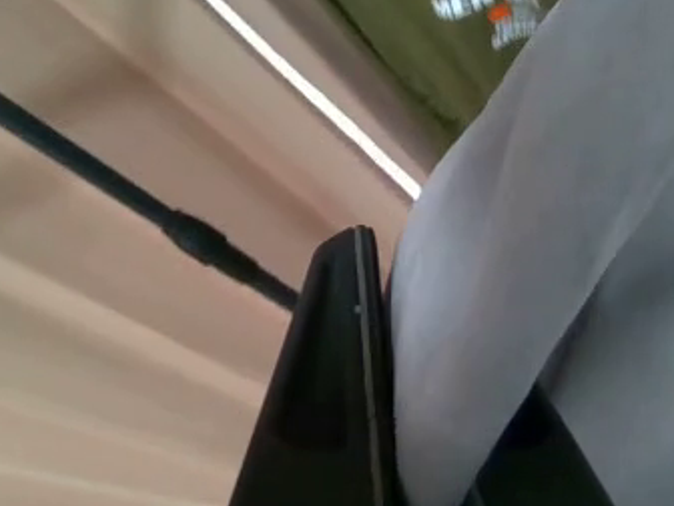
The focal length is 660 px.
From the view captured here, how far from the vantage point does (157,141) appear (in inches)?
29.19

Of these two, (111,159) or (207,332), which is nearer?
(111,159)

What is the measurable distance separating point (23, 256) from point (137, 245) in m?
0.134

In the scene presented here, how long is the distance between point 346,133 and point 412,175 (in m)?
0.127

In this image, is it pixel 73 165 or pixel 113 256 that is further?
pixel 113 256

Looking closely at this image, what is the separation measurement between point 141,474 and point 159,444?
0.094 metres

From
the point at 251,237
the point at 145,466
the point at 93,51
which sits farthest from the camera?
the point at 145,466

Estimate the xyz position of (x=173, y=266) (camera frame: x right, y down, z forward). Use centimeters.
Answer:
(-21.8, 1.8, 86.7)

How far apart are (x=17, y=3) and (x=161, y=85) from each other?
156 mm

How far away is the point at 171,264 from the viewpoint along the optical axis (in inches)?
33.95

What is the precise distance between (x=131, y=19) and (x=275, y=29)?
0.147 m

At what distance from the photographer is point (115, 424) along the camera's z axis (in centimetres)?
106.0

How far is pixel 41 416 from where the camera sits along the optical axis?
0.985 metres

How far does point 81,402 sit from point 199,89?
55.3cm

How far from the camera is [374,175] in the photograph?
0.880 meters

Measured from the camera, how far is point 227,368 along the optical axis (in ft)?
3.464

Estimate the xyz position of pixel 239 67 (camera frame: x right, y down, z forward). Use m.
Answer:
(-0.106, -0.201, 0.716)

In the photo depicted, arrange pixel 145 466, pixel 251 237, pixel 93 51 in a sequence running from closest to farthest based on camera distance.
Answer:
pixel 93 51 → pixel 251 237 → pixel 145 466

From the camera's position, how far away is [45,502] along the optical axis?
113.3 centimetres

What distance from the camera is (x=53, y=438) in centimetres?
102.8

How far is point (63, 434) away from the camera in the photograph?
1029 mm

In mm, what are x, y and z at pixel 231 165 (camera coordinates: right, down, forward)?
(-131, -107, 808)
